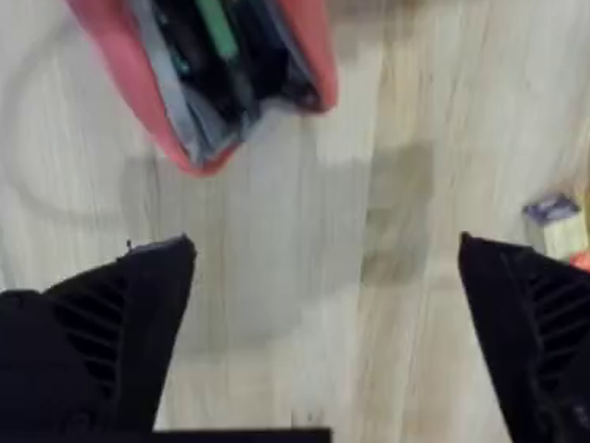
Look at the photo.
From where this photo was taken, how far away is the surface at (100, 193) in inches?
13.7 in
From where this photo was taken, how far away is the surface at (190, 105) in inches?
11.0 in
From where this photo was taken, how far away is the bag at (291, 3) in inches?
9.5 in
From where this photo was taken, how far away is the surface at (239, 301) in inches?
15.5 in
